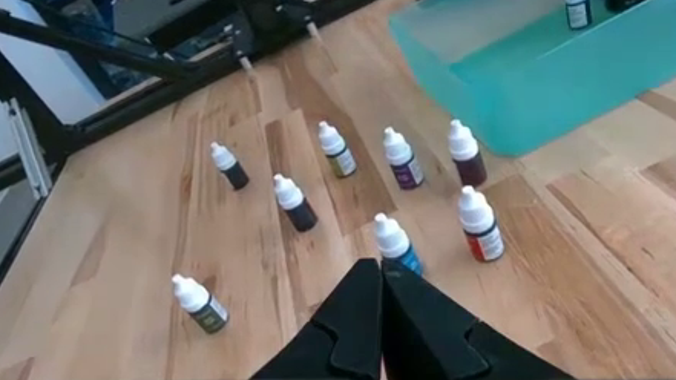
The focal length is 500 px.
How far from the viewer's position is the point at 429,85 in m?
0.432

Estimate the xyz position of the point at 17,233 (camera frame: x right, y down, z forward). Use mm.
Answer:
(-391, 53, 599)

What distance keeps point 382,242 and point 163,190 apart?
0.330 meters

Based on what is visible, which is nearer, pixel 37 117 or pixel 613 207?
pixel 613 207

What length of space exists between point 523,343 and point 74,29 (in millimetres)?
729

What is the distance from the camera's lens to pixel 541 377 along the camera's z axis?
0.057m

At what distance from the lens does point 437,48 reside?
0.467 m

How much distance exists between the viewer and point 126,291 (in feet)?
1.355

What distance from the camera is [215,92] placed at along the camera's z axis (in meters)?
0.697

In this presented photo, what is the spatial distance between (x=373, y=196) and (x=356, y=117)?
128mm

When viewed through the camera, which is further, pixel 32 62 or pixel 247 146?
pixel 32 62

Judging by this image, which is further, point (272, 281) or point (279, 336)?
point (272, 281)

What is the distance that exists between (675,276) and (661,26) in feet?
0.533

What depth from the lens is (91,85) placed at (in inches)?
111.40

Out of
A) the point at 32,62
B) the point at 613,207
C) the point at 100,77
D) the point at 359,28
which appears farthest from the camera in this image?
the point at 100,77

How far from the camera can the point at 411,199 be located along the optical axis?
0.356 meters

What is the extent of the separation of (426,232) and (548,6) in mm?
284

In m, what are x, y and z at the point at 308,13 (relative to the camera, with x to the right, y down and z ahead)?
(-0.043, -0.259, 0.726)

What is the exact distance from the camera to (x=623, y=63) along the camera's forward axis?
1.033ft

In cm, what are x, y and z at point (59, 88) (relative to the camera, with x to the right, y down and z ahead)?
(-144.1, -52.6, 254.5)

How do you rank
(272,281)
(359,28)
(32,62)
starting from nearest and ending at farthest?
(272,281), (359,28), (32,62)

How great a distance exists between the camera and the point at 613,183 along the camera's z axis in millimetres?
293

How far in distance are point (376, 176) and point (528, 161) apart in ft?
0.376
